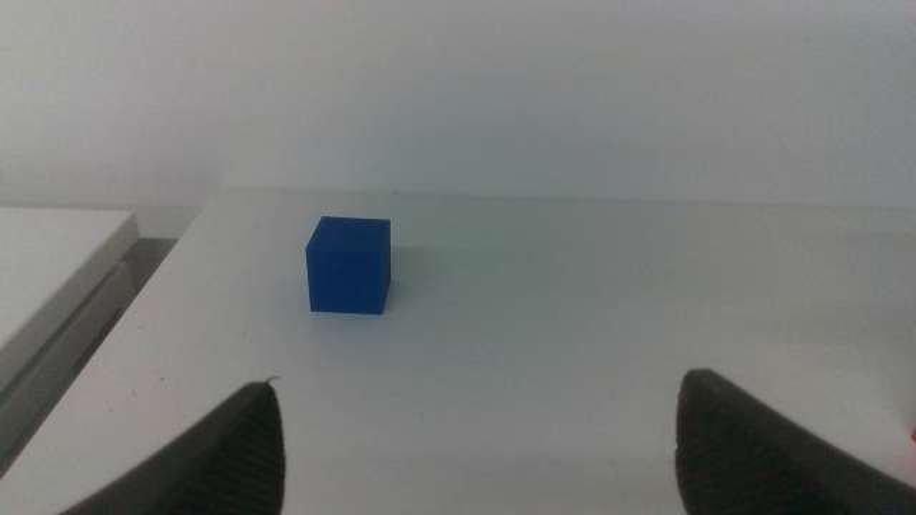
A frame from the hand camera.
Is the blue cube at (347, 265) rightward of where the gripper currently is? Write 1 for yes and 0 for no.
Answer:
0
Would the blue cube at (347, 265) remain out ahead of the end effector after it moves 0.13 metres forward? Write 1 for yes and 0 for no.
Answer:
1
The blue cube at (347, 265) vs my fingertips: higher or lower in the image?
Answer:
higher
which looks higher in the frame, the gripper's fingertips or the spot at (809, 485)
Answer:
the gripper's fingertips
